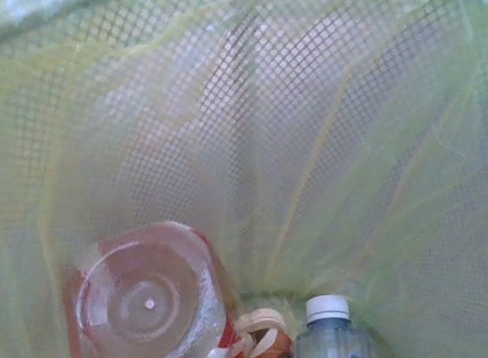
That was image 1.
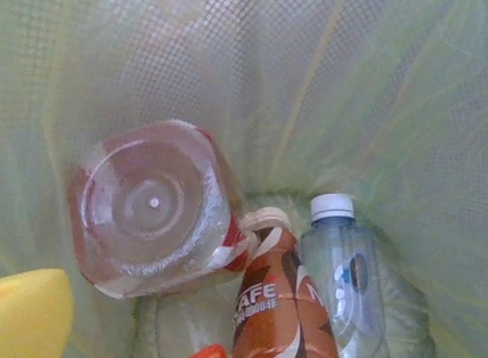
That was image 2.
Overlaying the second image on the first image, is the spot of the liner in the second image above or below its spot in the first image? above
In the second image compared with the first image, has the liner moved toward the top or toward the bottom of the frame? toward the top
